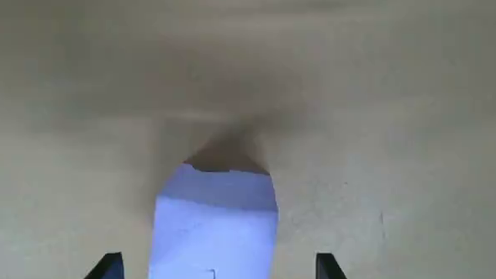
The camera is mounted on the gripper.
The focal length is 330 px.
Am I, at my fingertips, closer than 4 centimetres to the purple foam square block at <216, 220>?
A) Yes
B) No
A

